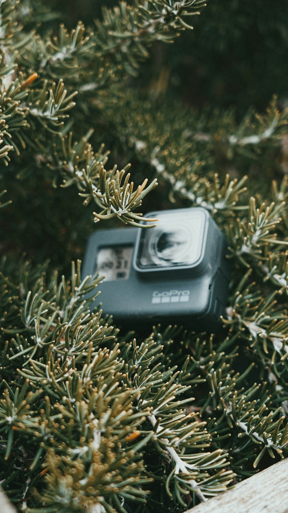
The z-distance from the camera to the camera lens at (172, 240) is 24.3cm.
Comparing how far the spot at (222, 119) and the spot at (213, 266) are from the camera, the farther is the spot at (222, 119).
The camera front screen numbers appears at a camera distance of 25.9cm.
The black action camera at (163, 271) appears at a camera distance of 23.5cm.
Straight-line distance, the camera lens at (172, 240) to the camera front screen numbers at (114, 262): 3.3cm.
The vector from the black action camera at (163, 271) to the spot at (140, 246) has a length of 1.9cm.
